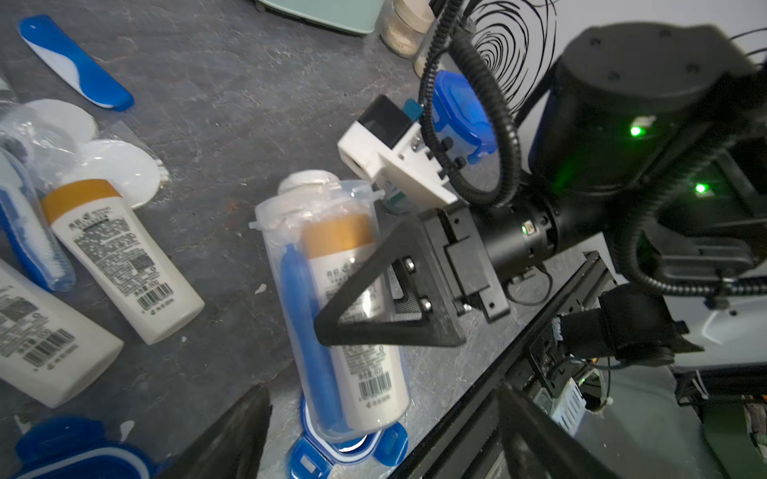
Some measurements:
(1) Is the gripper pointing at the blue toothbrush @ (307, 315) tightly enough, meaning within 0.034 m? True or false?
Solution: False
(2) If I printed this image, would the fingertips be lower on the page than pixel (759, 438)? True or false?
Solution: False
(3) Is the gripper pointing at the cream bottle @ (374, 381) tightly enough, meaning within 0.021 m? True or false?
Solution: False
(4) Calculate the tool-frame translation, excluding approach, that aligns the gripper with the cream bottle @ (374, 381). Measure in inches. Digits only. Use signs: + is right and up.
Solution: (-0.2, -1.9)
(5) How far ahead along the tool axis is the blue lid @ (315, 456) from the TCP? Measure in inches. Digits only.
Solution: 2.2
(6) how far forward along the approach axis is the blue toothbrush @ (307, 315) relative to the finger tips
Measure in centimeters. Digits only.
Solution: 6.0
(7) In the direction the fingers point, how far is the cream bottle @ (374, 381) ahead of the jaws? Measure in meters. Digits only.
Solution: 0.041
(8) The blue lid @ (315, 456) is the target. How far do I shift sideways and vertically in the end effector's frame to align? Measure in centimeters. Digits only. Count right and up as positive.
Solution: (-5.1, -14.7)
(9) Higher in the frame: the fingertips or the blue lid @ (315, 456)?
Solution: The fingertips
